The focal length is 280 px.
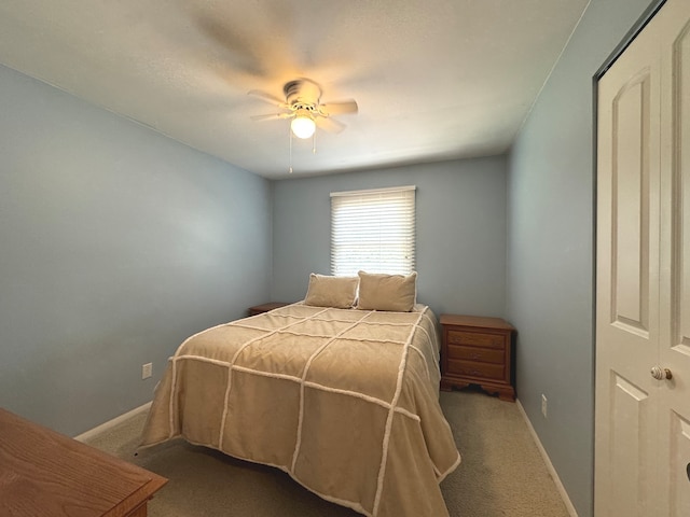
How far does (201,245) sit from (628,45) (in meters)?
3.21

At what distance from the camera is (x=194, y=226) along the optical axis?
2828 millimetres

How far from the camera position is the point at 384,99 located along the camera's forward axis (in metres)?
1.98

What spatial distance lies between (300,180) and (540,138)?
282cm

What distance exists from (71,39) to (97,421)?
2.45m

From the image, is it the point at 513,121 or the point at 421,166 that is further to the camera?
the point at 421,166

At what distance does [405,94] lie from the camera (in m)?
1.91

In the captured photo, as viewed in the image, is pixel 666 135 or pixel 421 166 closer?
pixel 666 135

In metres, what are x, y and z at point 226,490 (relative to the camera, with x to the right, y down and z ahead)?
(-0.65, 1.28, 1.53)

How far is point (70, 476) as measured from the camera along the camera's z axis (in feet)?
2.21

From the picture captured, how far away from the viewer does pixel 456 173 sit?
317 cm

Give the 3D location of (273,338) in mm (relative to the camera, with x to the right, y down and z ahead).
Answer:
(-469, 525, 1818)

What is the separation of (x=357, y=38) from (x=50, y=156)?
6.84 ft

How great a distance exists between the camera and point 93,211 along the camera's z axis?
203cm

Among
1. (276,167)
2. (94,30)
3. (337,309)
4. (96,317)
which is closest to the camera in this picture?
(94,30)

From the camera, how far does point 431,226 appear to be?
10.7 ft

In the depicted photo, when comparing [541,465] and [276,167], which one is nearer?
[541,465]

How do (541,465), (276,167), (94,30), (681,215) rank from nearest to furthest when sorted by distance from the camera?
(681,215)
(94,30)
(541,465)
(276,167)

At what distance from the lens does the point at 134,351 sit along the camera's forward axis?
7.55 ft

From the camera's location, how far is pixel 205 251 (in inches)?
116

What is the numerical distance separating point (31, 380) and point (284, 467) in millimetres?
1697

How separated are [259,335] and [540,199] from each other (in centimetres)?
208

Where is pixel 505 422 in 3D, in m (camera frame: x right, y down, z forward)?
(1.25, 1.28, 2.17)
